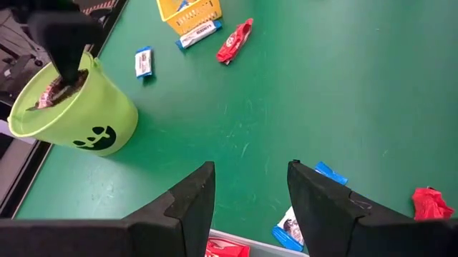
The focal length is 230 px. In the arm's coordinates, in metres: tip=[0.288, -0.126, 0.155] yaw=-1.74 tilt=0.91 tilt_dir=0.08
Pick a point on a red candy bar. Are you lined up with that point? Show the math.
Red candy bar: at (237, 38)
Where the gripper would land, going straight down: (287, 222)
Offset right in the image ≈ -0.044 m
Offset up in the image ≈ 0.288 m
Image right, in the arm's axes = (cos(yaw), sin(yaw)) = (cos(-1.74), sin(-1.74)) = (-0.168, -0.986)
Image up, in the arm's axes = (-sin(yaw), cos(yaw)) = (0.986, -0.168)
Move = offset right × image right + offset up × image up = -0.044 × (-0.168, -0.986) + 0.288 × (0.986, -0.168) = (0.291, -0.005) m
Target = tip + move = (0.288, -0.126) + (0.291, -0.005) = (0.579, -0.131) m
Distance to move = √(0.291² + (-0.005)²) = 0.291 m
Lined up (within 0.02 m)? 0.291 ≥ 0.02, so no
